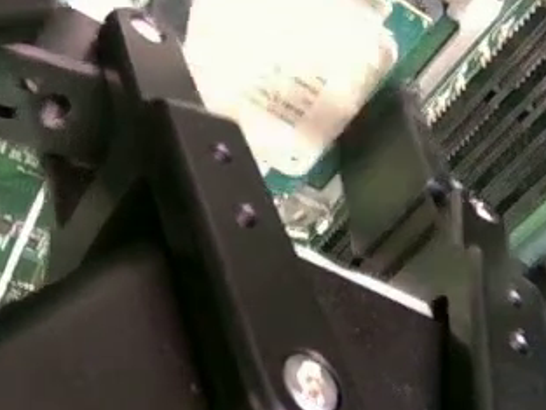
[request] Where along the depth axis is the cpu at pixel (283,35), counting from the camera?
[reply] Around 0.141 metres.
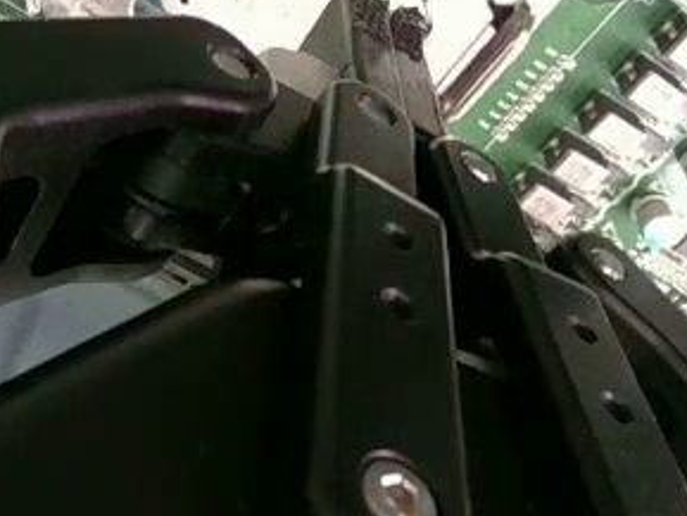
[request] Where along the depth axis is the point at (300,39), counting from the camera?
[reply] Around 0.173 metres.
